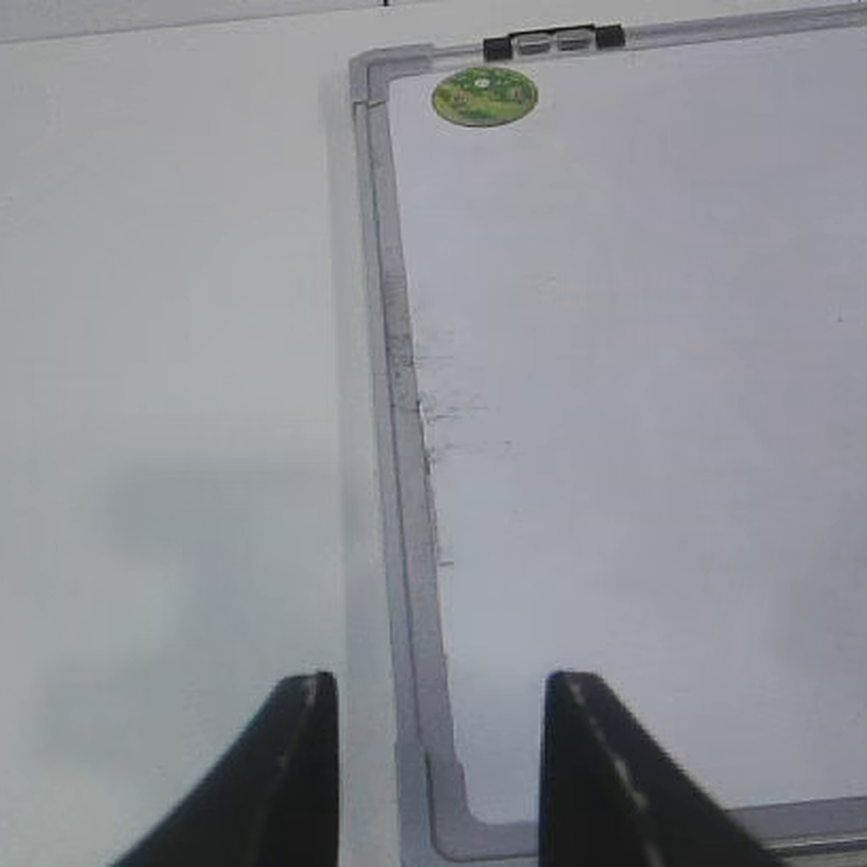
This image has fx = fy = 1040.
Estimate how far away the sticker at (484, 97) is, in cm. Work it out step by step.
True span ≈ 5.1 cm
Opposite edges: (433, 97), (537, 97)
Span in pixels = 537 − 433 = 104 px
Distance = focal length × true span / span in pixels = 1040 × 5.1 / 104 = 51.0 cm
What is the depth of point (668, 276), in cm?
42.7
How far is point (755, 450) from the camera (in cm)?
37.1
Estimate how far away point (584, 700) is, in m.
0.108
